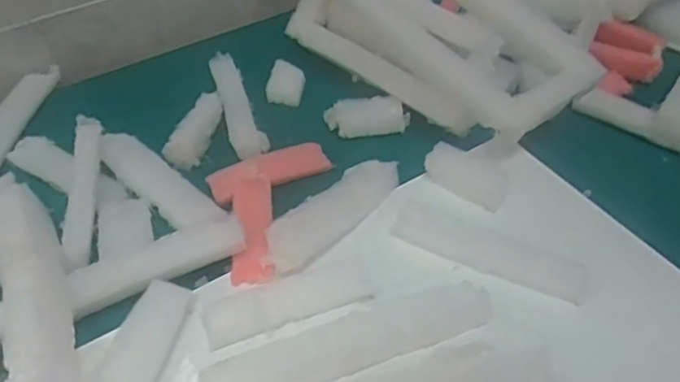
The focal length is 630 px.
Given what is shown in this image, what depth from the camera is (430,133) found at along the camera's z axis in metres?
0.541

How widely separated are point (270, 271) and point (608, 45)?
0.394m

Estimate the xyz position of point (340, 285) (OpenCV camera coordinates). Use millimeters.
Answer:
(0, 63, 421)

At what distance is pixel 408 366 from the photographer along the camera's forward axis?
15.02 inches

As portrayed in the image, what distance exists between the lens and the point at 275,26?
1.998ft

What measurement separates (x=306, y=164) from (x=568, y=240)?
0.665 ft

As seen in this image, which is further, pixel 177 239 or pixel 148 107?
pixel 148 107

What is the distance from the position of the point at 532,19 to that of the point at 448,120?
4.04 inches

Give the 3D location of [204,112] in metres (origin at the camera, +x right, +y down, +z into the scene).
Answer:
(-0.110, -0.064, 0.511)

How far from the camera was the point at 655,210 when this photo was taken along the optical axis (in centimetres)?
51.5

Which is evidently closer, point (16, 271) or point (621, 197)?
point (16, 271)

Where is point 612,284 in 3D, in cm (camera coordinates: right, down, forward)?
(18.0, 6.2, 41.8)

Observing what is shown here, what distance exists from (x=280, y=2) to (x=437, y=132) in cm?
27.2

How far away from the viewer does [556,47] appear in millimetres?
495

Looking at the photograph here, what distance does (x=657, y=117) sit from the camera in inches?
21.36

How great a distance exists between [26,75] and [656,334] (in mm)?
557

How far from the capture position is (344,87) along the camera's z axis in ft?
1.895

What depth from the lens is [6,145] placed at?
1.666 ft

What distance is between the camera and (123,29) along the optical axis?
24.59 inches

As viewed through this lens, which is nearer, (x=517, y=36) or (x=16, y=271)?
(x=16, y=271)

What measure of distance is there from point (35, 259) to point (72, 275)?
0.117 feet

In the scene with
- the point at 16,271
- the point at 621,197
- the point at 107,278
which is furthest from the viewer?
the point at 621,197

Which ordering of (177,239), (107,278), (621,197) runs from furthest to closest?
(621,197)
(177,239)
(107,278)
